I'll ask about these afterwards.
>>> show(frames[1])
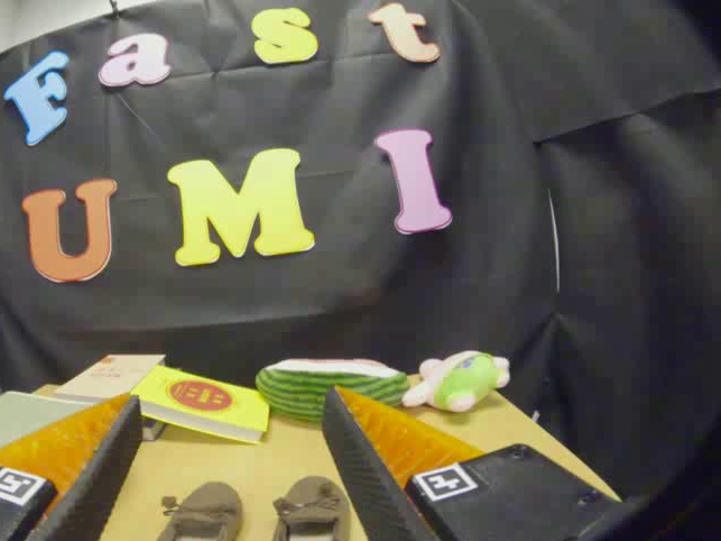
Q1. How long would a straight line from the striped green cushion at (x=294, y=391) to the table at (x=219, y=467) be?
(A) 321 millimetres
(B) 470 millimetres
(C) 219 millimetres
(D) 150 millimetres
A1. C

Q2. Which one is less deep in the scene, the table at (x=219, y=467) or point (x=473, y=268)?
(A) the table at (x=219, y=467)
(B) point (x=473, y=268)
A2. A

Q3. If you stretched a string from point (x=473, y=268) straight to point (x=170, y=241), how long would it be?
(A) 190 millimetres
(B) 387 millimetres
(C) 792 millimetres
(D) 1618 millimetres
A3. C

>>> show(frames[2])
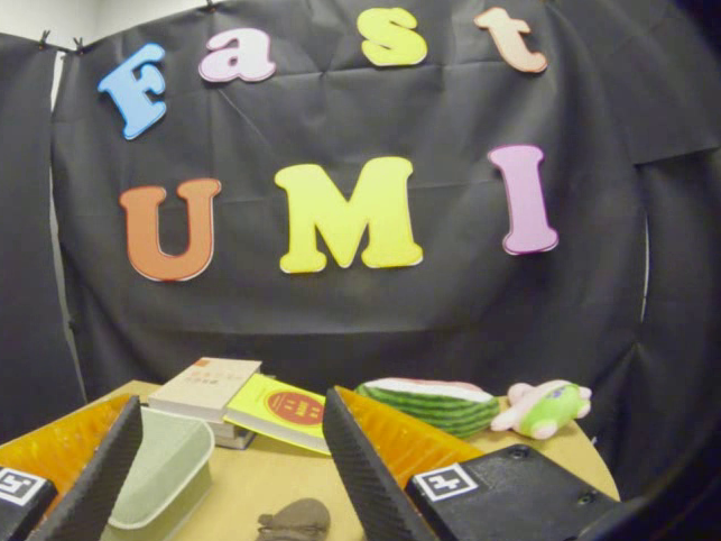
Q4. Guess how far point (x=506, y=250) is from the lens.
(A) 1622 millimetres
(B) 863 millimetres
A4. B

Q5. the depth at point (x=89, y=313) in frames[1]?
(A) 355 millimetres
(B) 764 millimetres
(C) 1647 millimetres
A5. B

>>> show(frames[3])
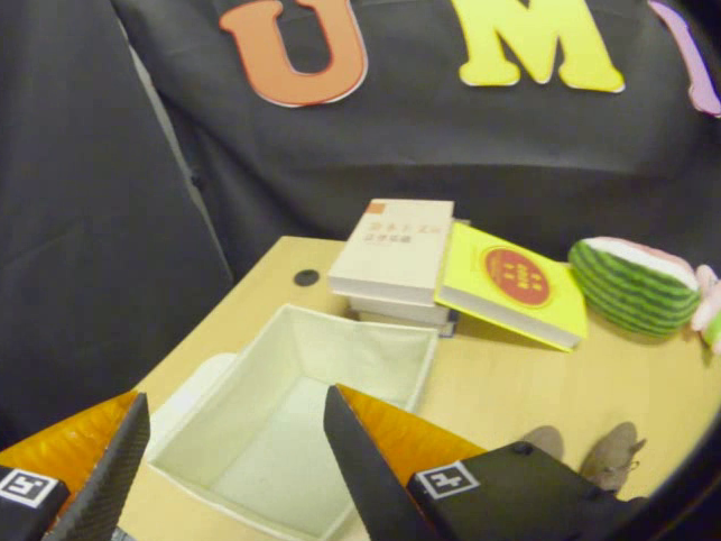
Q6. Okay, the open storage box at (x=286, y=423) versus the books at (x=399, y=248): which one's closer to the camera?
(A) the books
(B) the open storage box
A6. B

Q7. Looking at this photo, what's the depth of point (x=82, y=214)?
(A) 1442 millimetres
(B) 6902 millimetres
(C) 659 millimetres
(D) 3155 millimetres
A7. C

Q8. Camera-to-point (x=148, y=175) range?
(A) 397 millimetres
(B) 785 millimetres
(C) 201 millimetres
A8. B

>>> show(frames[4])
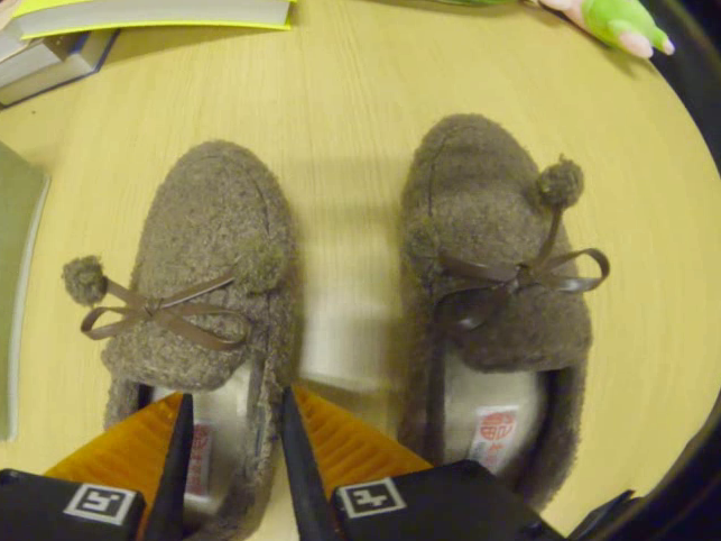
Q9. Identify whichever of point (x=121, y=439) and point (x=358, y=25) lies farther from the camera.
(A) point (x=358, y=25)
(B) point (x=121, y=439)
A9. A

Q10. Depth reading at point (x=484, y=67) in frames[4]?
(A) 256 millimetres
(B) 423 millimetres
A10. A

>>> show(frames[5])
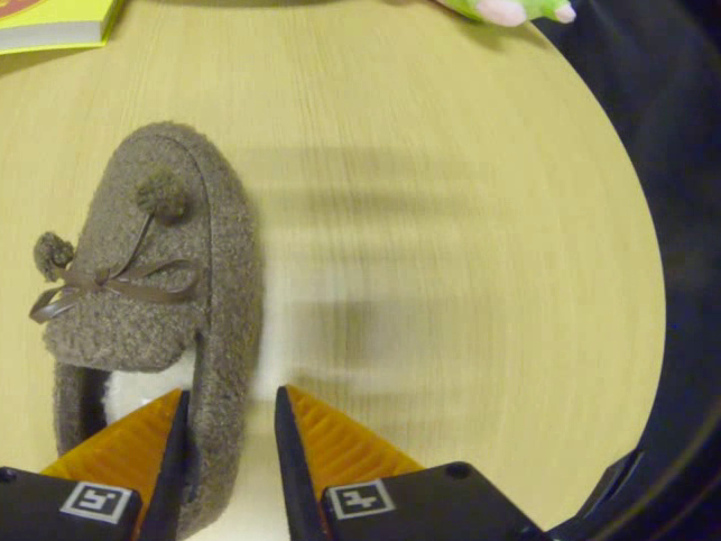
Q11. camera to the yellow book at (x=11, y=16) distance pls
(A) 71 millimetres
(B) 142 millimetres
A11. B

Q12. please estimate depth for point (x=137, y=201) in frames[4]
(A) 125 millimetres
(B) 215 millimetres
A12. B

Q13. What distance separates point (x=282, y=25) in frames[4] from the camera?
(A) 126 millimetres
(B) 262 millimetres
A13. B

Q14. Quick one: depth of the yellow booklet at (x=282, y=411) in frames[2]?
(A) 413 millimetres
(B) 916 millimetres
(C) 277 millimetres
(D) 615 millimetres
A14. D

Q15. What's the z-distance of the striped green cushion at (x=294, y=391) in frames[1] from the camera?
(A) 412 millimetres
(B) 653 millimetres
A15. B

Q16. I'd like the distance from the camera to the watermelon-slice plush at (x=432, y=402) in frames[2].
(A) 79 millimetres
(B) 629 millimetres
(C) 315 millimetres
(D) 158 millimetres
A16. B

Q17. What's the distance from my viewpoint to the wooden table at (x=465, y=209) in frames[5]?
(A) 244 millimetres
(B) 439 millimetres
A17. A

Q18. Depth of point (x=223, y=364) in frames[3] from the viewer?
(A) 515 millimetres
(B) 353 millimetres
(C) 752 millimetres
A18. A

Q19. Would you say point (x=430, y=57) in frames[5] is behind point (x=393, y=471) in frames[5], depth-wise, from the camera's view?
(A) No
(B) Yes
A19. B

